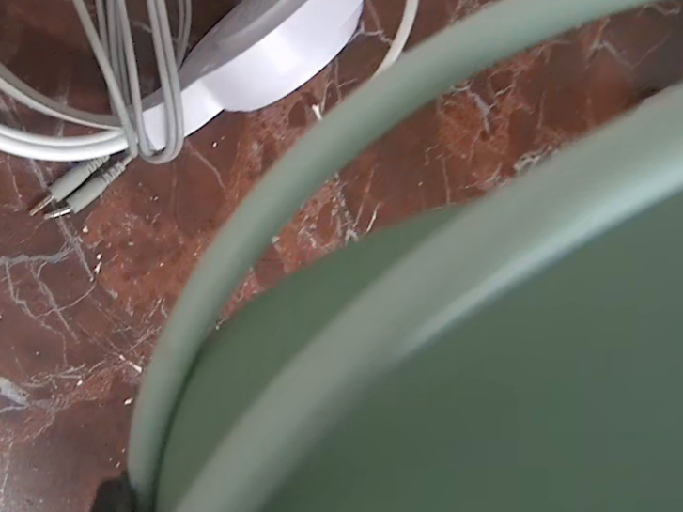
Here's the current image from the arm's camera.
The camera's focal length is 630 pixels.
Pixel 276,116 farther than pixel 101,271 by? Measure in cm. 6.1 centimetres
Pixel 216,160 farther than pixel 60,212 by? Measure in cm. 6.2 centimetres
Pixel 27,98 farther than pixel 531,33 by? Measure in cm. 16.2 centimetres
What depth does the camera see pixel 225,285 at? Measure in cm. 8.2 centimetres
